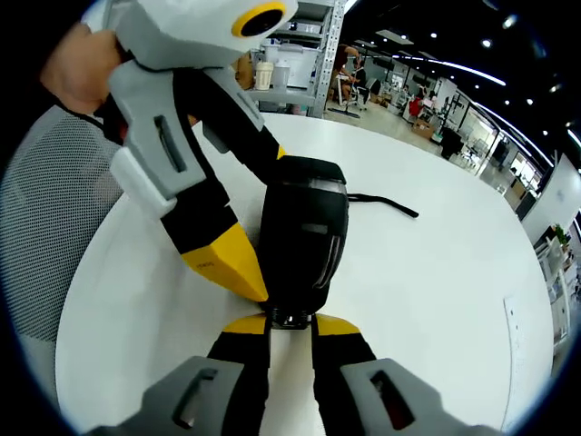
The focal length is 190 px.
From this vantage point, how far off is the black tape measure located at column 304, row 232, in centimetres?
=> 8.1
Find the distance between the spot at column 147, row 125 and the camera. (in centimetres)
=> 4.8
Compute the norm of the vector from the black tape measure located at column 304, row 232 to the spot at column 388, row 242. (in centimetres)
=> 13.5
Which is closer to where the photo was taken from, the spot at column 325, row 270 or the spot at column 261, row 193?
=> spot at column 325, row 270
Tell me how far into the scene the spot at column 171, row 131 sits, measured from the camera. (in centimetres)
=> 5.8
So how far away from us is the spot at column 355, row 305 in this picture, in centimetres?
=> 13.3
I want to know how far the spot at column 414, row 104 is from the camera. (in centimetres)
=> 330.6
